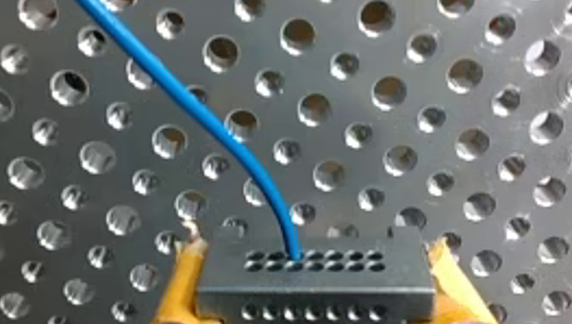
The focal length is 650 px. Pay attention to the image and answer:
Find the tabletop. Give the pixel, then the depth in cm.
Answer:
(542,114), 18.2 cm

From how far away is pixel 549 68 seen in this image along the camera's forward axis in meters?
0.172

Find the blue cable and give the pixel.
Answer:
(166, 75)

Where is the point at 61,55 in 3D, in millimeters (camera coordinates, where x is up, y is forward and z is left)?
(27, 167, 56)

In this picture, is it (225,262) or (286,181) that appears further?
(286,181)

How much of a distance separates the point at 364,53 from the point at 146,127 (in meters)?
0.061

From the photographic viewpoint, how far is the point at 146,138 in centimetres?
17.7

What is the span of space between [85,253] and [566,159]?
140mm

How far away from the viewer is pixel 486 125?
17.8cm

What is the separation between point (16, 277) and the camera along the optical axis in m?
0.194

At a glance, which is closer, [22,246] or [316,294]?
[316,294]

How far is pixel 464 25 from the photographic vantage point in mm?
166

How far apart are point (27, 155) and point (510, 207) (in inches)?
5.34

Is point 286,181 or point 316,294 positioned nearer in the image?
point 316,294

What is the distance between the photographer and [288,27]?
0.557 ft

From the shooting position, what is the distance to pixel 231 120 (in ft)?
0.587

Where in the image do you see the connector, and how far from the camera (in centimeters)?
(316, 281), 10.9 centimeters

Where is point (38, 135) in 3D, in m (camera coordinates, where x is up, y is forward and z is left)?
(0.007, 0.176, 0.066)

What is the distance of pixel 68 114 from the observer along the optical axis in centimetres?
17.3

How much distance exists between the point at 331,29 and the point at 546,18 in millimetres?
55
